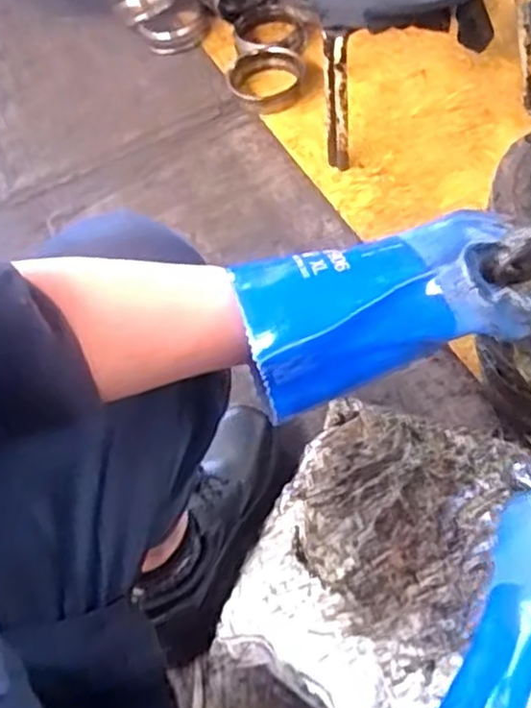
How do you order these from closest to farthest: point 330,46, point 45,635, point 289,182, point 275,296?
point 275,296, point 45,635, point 330,46, point 289,182

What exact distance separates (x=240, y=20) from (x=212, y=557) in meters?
0.93

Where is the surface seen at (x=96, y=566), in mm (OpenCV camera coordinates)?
(-99, 125, 492)

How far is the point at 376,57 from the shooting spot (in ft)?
3.76

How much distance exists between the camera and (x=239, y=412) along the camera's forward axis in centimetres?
86.2

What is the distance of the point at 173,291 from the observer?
41.1cm

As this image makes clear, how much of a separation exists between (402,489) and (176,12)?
981 millimetres

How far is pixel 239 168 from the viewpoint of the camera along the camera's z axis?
1109 mm

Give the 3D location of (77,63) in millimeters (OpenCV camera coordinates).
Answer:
(-348, -537, 1280)

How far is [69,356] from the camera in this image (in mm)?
387

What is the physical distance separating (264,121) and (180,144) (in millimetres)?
147

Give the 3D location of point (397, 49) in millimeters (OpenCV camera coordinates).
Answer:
(228, -536, 1143)

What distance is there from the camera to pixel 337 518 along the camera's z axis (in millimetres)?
797

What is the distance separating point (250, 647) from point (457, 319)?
42.5 cm

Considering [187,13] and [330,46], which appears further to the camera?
[187,13]

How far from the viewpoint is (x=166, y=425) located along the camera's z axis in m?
0.51

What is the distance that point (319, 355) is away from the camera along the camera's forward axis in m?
0.39

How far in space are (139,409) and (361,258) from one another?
0.18m

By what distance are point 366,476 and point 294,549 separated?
105mm

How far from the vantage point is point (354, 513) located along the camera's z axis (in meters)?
0.80

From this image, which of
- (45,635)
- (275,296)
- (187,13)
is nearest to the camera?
(275,296)

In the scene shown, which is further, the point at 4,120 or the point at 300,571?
the point at 4,120

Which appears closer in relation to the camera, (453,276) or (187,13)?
(453,276)
